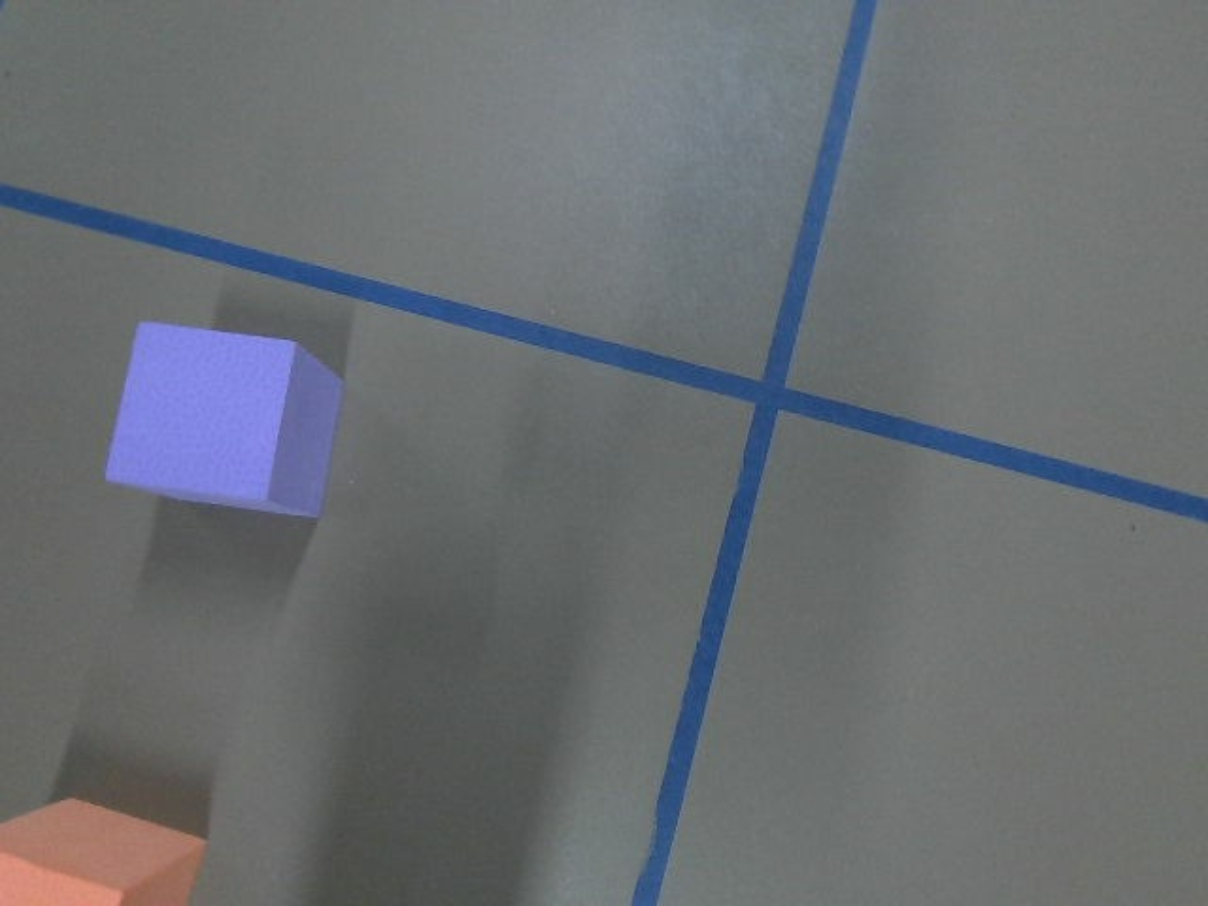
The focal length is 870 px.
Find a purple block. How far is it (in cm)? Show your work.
Location: (229, 416)
Edges: (123, 399), (333, 437)
Span in the image = √((333 − 123)² + (437 − 399)²) = 213 px
Real span ≈ 8.1 cm
Depth = focal length × real span ÷ span in the image = 870 × 8.1 ÷ 213 = 33.1 cm
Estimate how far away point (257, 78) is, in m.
0.409
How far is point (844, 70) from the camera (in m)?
0.411
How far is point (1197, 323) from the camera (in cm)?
39.2
